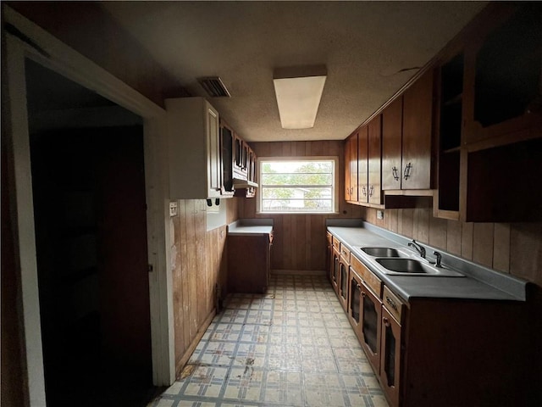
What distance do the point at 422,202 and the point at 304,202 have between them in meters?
2.06

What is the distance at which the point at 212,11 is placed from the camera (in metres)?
1.03

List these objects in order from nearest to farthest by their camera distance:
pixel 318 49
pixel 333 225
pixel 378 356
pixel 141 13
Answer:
pixel 141 13 < pixel 318 49 < pixel 378 356 < pixel 333 225

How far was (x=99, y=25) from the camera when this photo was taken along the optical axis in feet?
3.35

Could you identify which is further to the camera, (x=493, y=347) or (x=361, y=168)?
(x=361, y=168)

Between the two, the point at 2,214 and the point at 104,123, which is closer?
the point at 2,214

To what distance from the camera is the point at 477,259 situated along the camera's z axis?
1.47 metres

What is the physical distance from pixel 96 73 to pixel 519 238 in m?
2.27

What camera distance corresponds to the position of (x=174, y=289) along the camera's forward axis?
5.57 ft

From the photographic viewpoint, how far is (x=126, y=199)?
1.72m

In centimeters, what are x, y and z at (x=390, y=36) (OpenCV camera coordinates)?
(66, -91, 122)

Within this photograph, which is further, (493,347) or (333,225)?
(333,225)

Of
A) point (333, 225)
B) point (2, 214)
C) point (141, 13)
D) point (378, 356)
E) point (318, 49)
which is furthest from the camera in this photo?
point (333, 225)

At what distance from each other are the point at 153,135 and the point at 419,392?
2220mm

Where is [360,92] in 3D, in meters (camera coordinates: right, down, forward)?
(0.78, -0.96, 1.94)

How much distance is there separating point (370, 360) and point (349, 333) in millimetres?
498

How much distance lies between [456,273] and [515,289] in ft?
1.23

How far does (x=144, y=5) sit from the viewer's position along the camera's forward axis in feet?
3.30

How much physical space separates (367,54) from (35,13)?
157 cm

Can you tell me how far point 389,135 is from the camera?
2.01 metres

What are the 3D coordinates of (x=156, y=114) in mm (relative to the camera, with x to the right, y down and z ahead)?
(-764, -589, 1479)

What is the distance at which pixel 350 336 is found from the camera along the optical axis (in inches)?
86.5

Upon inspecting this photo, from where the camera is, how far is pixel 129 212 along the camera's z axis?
1.72 metres
